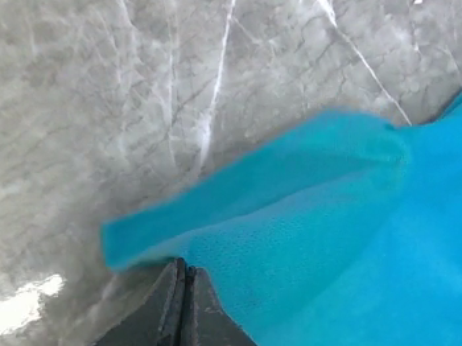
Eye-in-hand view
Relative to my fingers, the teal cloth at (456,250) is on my right.
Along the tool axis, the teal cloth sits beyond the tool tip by 0.087 meters.
